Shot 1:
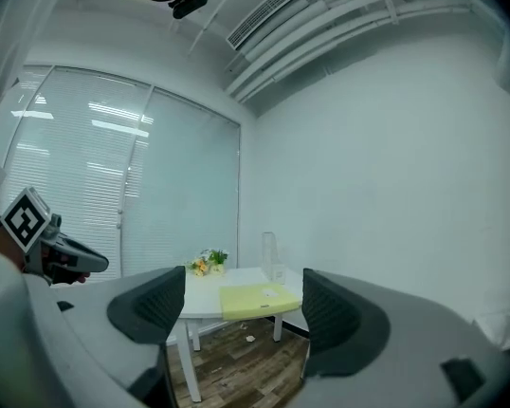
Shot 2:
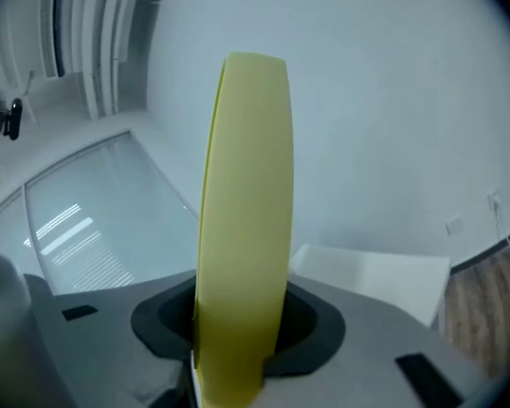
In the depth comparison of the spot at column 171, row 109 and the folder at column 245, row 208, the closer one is the folder at column 245, row 208.
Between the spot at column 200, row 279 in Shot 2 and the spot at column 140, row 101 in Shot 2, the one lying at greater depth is the spot at column 140, row 101 in Shot 2.
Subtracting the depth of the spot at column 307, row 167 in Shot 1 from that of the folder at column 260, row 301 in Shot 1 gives -0.8 metres.
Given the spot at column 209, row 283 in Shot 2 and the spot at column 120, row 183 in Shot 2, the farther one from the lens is the spot at column 120, row 183 in Shot 2.
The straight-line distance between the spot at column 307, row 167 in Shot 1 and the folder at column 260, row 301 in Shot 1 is 1.3 metres.
